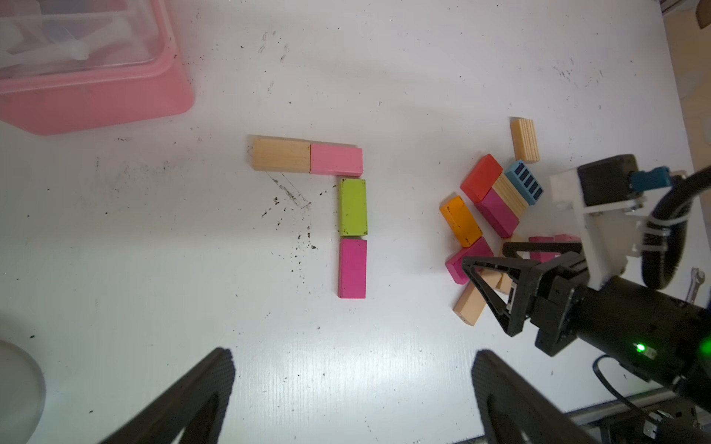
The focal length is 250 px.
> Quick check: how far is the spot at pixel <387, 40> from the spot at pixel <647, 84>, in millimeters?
Approximately 545 millimeters
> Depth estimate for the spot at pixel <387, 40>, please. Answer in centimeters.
Approximately 33.3 centimeters
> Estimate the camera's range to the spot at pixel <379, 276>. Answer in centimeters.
Approximately 28.7 centimeters
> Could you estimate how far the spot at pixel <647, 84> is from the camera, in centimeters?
Approximately 47.9 centimeters
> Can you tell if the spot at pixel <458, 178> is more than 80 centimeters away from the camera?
No
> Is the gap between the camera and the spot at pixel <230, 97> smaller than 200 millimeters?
No
